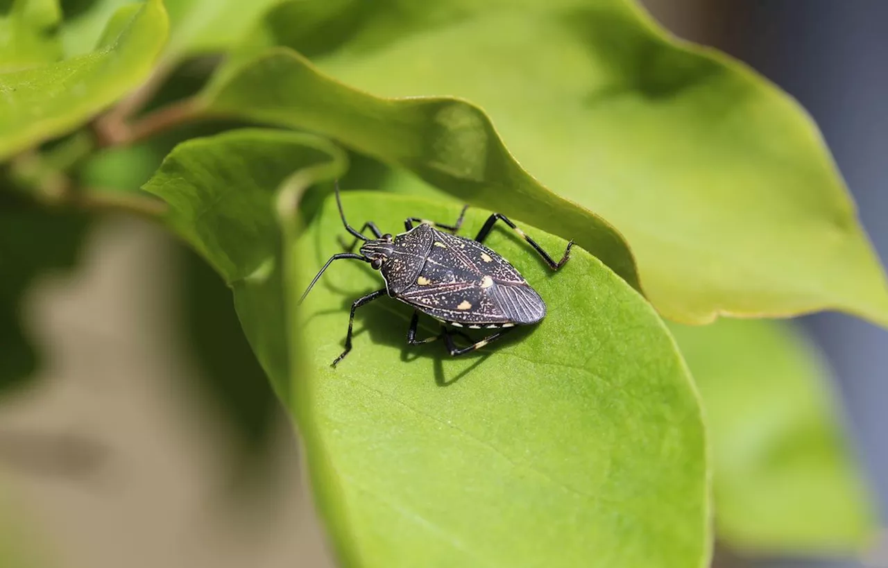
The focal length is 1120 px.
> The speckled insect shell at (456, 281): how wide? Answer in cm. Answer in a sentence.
To fit around the speckled insect shell at (456, 281), the fingers should spread 0.8 cm.
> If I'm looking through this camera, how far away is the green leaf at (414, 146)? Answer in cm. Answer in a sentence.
The green leaf at (414, 146) appears at a camera distance of 9.3 cm.
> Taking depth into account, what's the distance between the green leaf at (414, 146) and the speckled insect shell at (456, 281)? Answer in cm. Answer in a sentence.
The green leaf at (414, 146) and the speckled insect shell at (456, 281) are 2.3 cm apart.
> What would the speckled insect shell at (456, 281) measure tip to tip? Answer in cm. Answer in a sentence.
Physically, the speckled insect shell at (456, 281) is about 1.9 cm in length.
